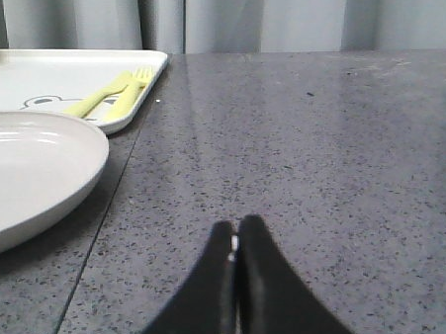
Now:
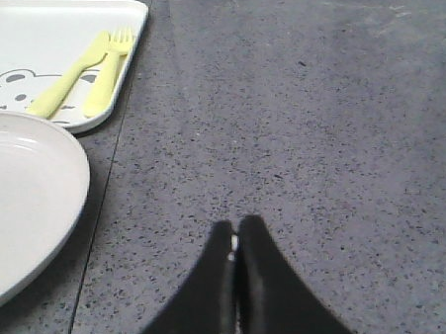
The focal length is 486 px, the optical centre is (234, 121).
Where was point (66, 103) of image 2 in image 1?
[89, 117]
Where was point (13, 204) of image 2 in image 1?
[33, 182]
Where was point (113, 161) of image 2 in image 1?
[130, 156]
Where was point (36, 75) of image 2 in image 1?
[62, 99]
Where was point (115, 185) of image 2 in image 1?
[131, 172]
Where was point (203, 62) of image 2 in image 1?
[217, 93]
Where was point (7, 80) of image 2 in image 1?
[35, 102]
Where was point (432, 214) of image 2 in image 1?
[439, 194]
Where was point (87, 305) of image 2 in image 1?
[100, 253]
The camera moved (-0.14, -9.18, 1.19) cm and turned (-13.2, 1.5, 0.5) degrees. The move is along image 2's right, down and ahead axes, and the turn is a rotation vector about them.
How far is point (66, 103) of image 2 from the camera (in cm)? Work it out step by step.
Match in image 1: (89, 117)
Lens distortion: small
Without the rotation = (89, 117) rotated by (13.2, -1.5, -0.5) degrees = (70, 4)
Shift in y = 4 − 103 = -99 px
Pixels from centre = 4 − 121 = -117 px
Depth = (focal length × move down − pixels from centre × move ahead) / shift = (486 × (-9.18) − (-117) × 1.19) / (-99) = (-4461.48 − (-139.23)) / (-99) = -4322.25 / (-99) = 43.7 cm
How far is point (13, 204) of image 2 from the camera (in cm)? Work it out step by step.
Match in image 1: (33, 182)
Lens distortion: small
Without the rotation = (33, 182) rotated by (13.2, -1.5, -0.5) degrees = (19, 71)
Shift in y = 71 − 204 = -133 px
Pixels from centre = 71 − 121 = -50 px
Depth = (focal length × move down − pixels from centre × move ahead) / shift = (486 × (-9.18) − (-50) × 1.19) / (-133) = (-4461.48 − (-59.5)) / (-133) = -4401.98 / (-133) = 33.1 cm
